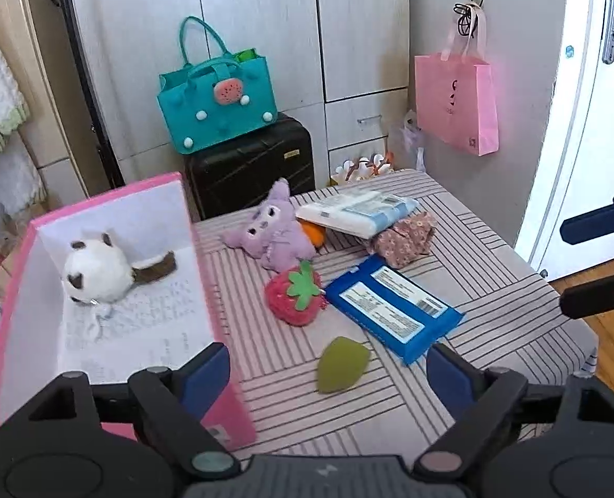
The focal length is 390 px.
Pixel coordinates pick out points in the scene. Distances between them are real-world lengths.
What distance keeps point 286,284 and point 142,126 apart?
91.2 centimetres

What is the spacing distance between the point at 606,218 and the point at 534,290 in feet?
0.755

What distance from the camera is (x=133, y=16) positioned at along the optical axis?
0.848 meters

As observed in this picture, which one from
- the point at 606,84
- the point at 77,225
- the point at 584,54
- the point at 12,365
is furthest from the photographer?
the point at 606,84

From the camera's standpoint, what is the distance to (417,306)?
37.2cm

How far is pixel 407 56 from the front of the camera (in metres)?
1.242

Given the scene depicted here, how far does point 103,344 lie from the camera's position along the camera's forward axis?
1.233 feet

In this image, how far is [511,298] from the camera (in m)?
0.384

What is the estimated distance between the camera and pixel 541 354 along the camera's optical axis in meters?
0.325

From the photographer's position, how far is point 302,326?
1.262 ft

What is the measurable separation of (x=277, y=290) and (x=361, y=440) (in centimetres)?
16.6

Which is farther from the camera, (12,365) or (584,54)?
(584,54)

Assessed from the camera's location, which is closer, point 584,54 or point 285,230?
point 285,230

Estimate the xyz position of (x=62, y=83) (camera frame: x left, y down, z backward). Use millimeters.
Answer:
(812, -551, -1015)

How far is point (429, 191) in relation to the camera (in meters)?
0.555

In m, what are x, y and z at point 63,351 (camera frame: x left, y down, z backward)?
(0.277, 0.113, -0.368)

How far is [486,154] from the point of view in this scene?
103.5 centimetres

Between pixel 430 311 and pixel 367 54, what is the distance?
1.098 m

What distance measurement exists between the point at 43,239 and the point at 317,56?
1011mm

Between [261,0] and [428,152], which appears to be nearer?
[261,0]

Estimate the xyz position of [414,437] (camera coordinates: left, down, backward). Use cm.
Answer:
(-8.7, 15.4, -28.3)

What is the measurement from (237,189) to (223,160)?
0.097m

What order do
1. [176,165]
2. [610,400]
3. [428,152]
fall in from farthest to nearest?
[428,152]
[176,165]
[610,400]
